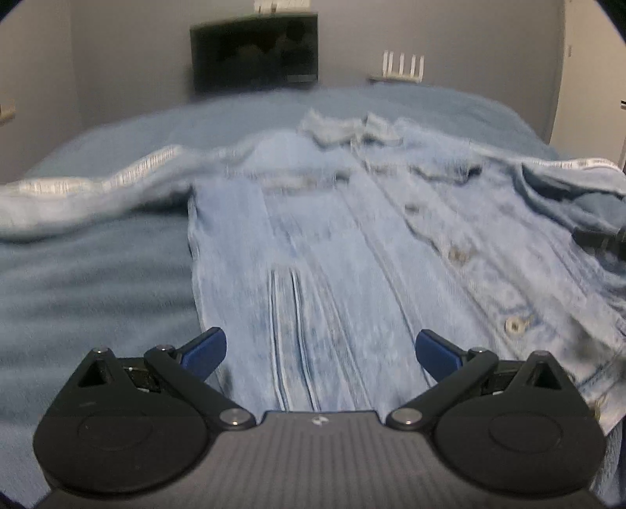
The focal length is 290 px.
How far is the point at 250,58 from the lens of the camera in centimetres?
145.1

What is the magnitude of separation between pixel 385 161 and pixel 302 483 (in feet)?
1.62

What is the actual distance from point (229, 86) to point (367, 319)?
1858mm

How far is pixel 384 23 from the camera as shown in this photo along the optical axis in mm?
1434

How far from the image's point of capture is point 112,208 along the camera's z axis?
0.30 metres

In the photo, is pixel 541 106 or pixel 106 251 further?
pixel 541 106

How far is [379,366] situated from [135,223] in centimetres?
30.5

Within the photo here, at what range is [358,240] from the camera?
1.019 ft

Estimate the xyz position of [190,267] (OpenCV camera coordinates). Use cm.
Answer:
(-12.7, 0.8, 26.7)

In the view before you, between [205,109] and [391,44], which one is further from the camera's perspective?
[391,44]

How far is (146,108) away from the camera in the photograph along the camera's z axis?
5.207ft

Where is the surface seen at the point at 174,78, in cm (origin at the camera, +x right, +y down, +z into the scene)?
(-97.5, -121.7, 150.5)

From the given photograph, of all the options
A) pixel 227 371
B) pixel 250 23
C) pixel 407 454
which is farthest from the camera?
pixel 250 23

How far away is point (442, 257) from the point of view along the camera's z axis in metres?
0.28

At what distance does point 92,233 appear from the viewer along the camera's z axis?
268mm

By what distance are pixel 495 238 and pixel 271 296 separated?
0.25 m

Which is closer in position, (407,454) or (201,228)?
(407,454)

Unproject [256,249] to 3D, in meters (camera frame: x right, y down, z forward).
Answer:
(-0.063, -0.010, 0.288)

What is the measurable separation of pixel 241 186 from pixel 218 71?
1.62 meters

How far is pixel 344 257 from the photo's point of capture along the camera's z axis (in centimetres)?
29.0

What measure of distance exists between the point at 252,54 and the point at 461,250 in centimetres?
179.4

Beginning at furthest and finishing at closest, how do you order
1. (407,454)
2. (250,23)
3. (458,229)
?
(250,23) > (458,229) > (407,454)

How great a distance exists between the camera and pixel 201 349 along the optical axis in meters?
0.11
